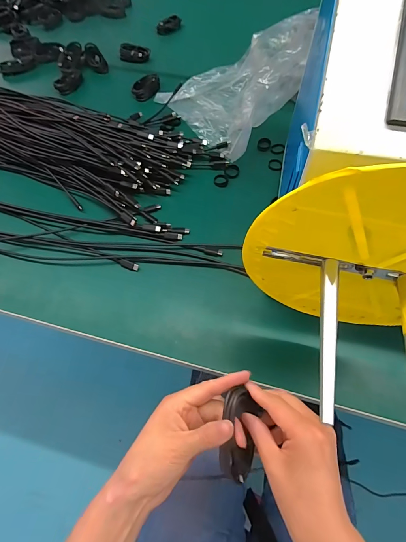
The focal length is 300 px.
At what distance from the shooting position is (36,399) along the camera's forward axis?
4.648 feet

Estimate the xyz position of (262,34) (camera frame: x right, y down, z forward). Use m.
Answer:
(0.124, -0.488, 0.622)

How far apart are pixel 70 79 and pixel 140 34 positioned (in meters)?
0.260

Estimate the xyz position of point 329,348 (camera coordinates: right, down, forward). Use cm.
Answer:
(8.8, 5.4, 20.9)

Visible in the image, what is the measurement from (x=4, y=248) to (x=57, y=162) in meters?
0.162

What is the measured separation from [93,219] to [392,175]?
41.9cm

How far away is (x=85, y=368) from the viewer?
1.496m

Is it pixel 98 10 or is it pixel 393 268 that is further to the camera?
pixel 98 10

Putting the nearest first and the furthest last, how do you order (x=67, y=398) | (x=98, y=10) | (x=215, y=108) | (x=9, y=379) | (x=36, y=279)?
(x=36, y=279) < (x=215, y=108) < (x=98, y=10) < (x=9, y=379) < (x=67, y=398)

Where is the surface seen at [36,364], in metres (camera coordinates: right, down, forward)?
(-0.768, 0.432, 1.384)

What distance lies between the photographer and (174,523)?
1.307 ft

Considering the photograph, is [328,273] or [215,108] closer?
[328,273]

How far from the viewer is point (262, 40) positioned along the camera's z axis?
2.002 ft

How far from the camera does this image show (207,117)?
581mm

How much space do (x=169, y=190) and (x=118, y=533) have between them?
1.425 ft

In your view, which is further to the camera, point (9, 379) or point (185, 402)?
point (9, 379)

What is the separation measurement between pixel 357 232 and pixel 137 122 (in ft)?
1.670

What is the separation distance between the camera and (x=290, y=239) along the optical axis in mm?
235

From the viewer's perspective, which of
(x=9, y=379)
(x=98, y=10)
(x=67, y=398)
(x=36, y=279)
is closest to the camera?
(x=36, y=279)

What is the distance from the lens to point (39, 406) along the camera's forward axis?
1.425m

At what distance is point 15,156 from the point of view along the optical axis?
52.1cm

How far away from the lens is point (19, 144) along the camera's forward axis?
509 millimetres

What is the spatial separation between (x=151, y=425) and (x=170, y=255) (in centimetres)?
23.7
